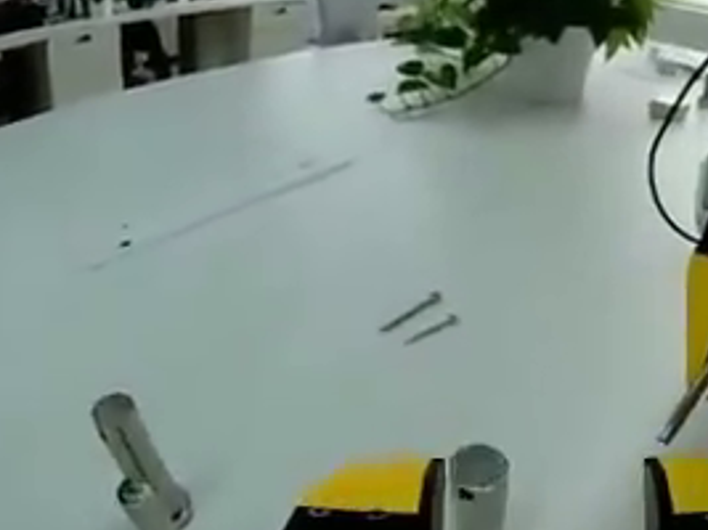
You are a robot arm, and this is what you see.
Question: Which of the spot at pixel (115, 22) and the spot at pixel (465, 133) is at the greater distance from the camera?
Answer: the spot at pixel (115, 22)

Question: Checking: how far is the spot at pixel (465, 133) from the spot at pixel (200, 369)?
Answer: about 475 mm

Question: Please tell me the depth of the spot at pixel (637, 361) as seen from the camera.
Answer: about 292 mm

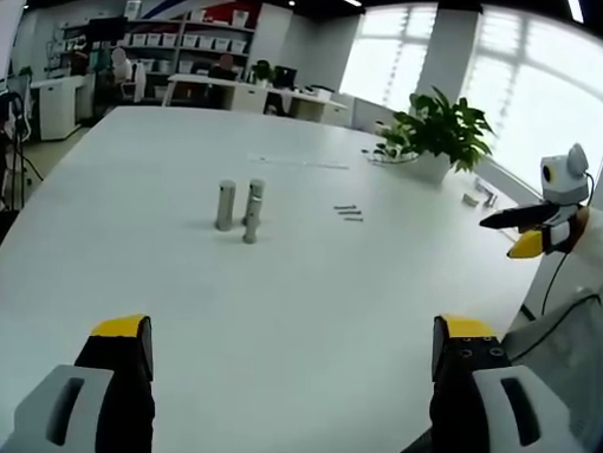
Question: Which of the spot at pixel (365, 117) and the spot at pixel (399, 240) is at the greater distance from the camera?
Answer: the spot at pixel (365, 117)

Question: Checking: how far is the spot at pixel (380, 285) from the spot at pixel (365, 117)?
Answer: about 1650 mm

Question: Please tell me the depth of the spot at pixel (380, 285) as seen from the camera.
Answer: about 312 mm

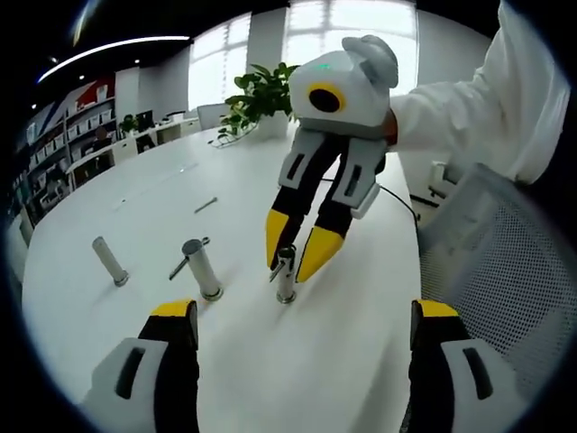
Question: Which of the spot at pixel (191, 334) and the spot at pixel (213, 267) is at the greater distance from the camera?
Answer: the spot at pixel (213, 267)

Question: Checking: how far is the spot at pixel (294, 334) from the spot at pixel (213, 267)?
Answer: about 119 mm

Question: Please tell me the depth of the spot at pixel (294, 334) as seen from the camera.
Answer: about 147 mm

